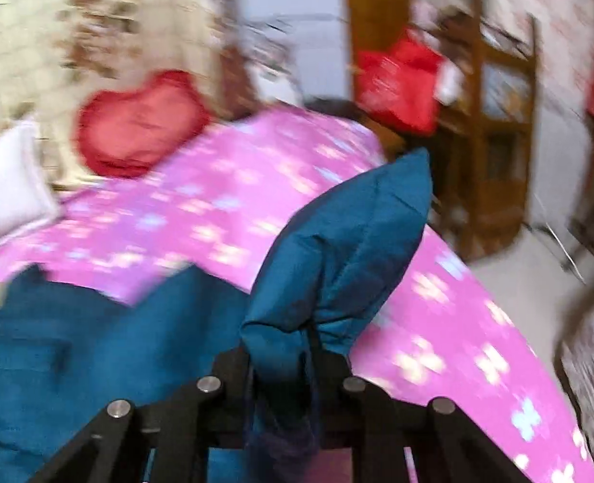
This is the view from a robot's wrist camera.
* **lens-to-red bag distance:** 79.5 centimeters
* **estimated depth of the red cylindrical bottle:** No red cylindrical bottle visible
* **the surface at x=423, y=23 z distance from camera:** 70.5 centimeters
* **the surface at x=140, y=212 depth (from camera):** 51.3 centimeters
